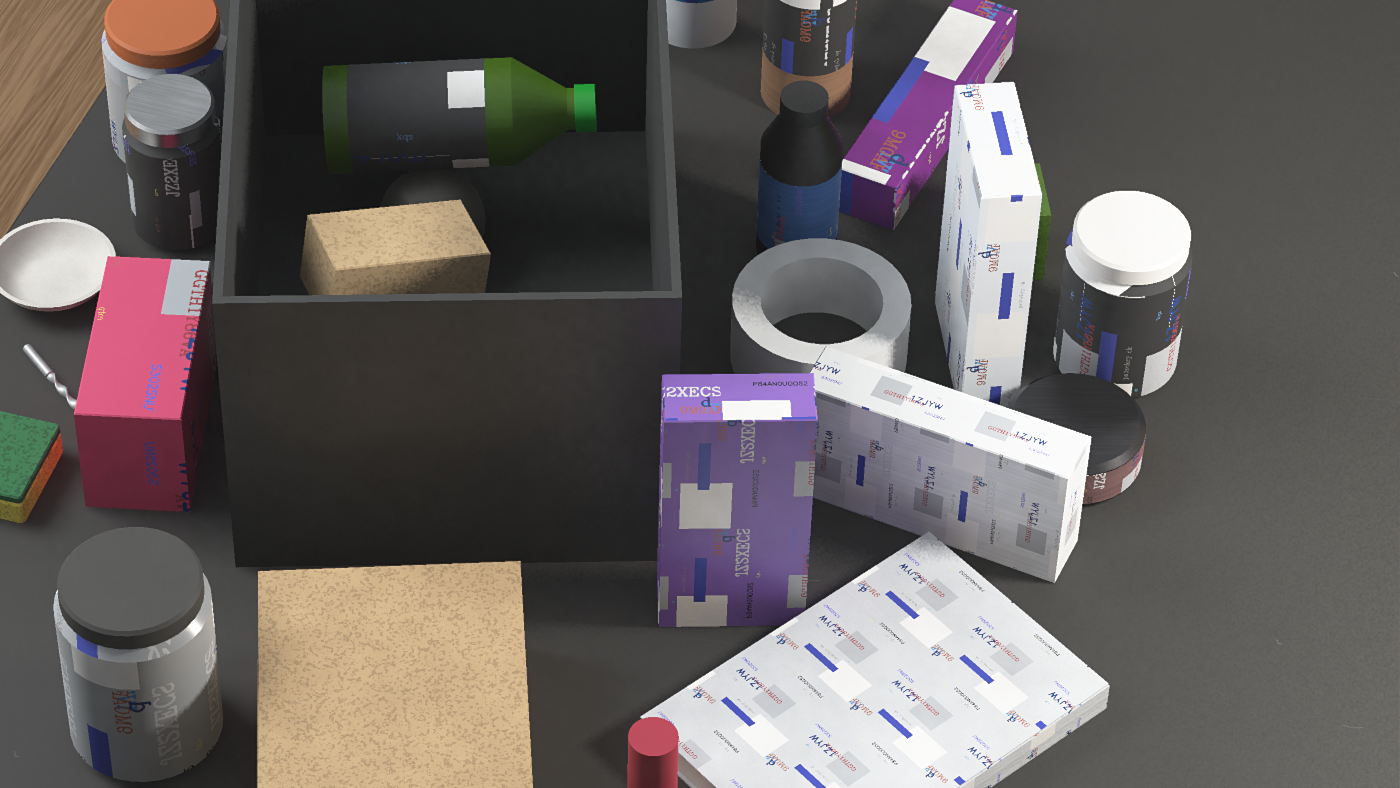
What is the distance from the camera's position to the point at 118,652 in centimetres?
221.5

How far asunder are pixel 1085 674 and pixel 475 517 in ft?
1.204

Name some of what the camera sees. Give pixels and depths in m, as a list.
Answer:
- bowl (53, 264): 2.578 m
- box (735, 498): 2.307 m

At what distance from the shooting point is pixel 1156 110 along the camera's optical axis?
2.710 metres

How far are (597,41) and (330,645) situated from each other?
527 mm

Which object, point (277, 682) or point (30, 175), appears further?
point (30, 175)

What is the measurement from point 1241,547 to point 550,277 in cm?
47.2

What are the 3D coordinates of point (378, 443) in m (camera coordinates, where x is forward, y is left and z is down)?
(2.339, 0.185, 0.028)

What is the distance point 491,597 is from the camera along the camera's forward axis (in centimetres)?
229.7

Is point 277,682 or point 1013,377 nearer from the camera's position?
point 277,682

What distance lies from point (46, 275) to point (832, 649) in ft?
1.906

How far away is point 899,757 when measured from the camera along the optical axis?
2.295m

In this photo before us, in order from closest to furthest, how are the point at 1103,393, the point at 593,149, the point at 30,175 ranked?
the point at 1103,393, the point at 593,149, the point at 30,175

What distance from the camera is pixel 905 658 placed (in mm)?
2346

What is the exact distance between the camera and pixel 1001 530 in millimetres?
2405

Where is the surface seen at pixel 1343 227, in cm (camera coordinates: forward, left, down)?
(263.6, -41.6, -10.8)

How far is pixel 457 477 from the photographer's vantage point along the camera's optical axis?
236.2cm

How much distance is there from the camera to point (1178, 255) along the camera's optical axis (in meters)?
2.450
